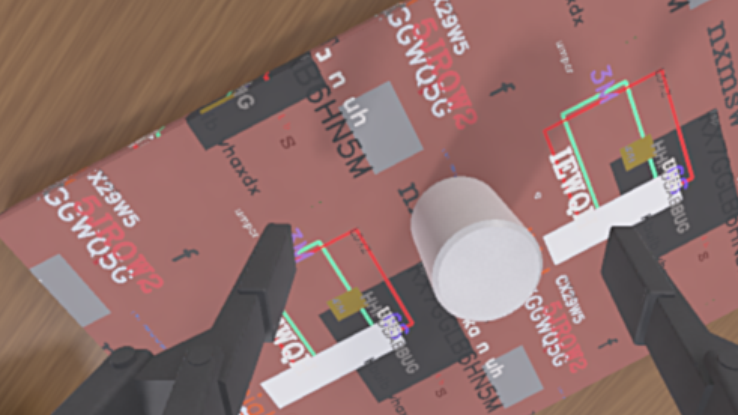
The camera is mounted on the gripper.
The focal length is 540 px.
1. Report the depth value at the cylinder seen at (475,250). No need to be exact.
15 cm.
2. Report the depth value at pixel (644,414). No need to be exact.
24 cm.
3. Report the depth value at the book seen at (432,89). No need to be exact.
17 cm.
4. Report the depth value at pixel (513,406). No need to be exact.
22 cm.
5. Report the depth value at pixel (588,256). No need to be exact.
20 cm.
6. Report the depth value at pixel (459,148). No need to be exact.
17 cm.
